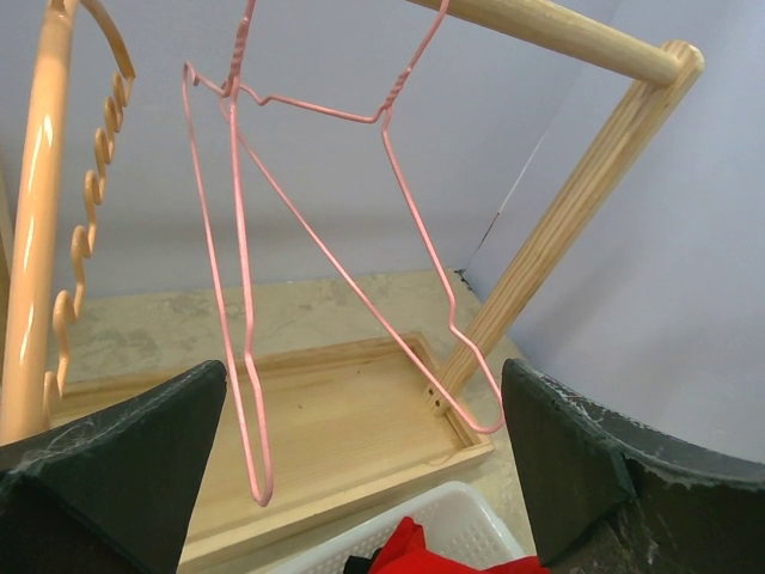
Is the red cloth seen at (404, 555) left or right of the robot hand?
right
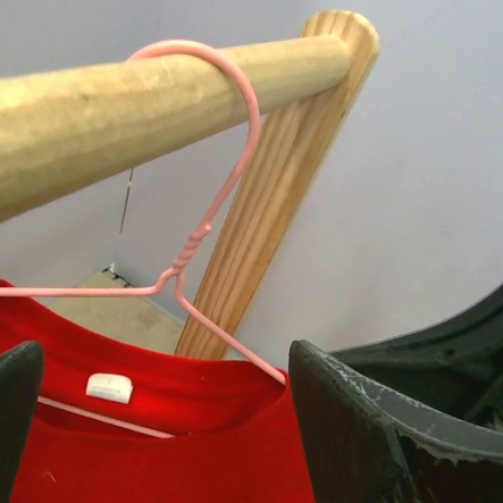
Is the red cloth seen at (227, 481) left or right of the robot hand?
right
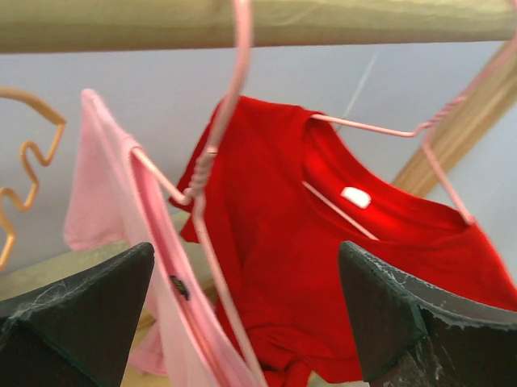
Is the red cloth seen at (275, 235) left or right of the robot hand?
right
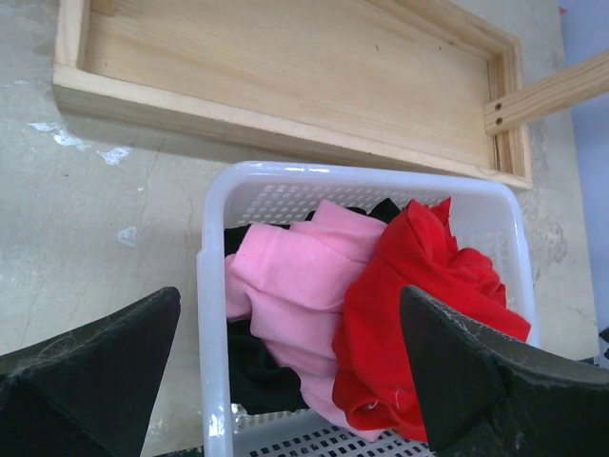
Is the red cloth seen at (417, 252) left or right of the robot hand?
right
